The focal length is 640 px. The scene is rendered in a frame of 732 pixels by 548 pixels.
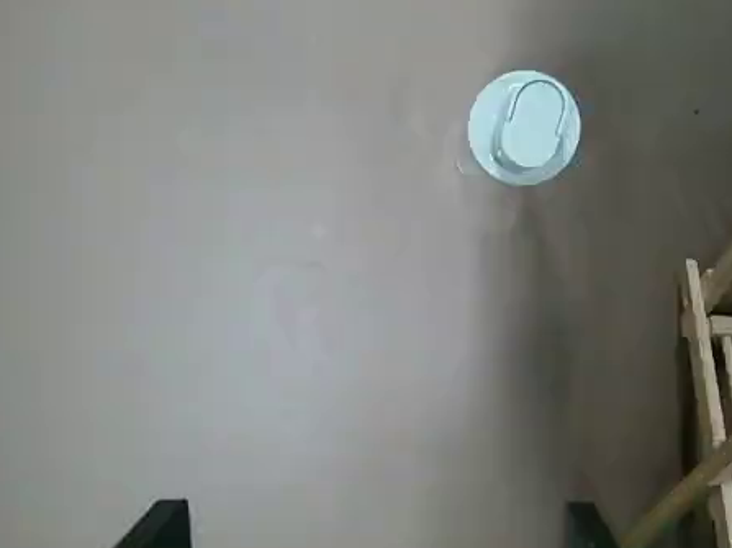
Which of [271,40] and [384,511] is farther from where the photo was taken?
[384,511]

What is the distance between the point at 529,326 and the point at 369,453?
198mm

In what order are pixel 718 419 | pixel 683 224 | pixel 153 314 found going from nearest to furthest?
1. pixel 718 419
2. pixel 683 224
3. pixel 153 314

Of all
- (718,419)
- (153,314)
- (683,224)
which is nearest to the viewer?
(718,419)

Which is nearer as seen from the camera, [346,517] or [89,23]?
[89,23]

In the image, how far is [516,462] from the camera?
598mm

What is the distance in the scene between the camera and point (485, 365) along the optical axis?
588 mm

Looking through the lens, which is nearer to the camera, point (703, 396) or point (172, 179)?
point (703, 396)

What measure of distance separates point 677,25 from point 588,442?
0.382 metres

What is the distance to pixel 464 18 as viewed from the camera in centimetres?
54.4

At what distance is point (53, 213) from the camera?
23.73 inches

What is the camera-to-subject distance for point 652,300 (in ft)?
1.847

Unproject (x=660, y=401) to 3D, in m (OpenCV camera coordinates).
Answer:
(0.279, 0.121, 0.575)

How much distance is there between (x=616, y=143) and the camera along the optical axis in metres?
0.547

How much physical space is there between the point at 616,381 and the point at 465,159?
250mm

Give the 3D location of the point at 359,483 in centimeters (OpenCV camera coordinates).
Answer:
(-0.6, 20.6, 61.6)

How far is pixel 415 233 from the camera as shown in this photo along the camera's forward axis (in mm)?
577

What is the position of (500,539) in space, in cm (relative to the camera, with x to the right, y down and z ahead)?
(13.4, 26.4, 61.0)

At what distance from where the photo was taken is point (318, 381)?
1.989ft

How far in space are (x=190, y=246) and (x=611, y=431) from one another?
43.1 centimetres

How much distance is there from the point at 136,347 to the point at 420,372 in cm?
26.9

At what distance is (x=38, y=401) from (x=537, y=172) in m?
0.537

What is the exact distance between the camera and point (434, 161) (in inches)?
22.25
